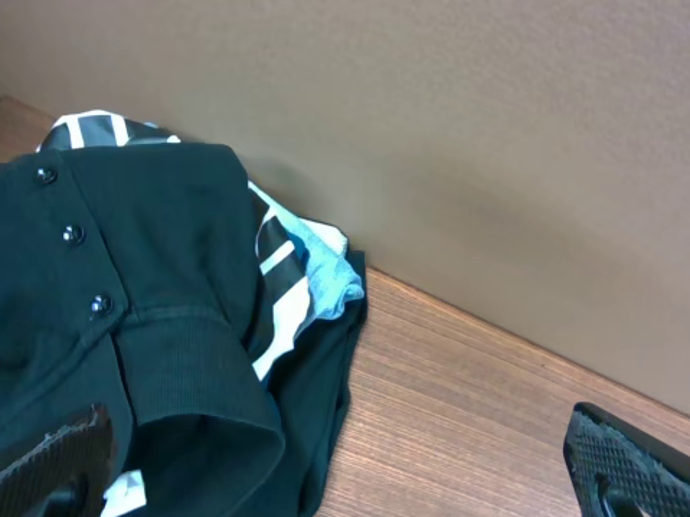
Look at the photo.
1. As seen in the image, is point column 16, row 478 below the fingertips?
Yes
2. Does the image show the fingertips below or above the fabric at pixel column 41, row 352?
Below
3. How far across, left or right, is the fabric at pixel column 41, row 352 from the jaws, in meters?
Left by 0.156 m
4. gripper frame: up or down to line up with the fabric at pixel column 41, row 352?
Down
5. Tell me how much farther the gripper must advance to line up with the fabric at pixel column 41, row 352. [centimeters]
Around 12.4 cm
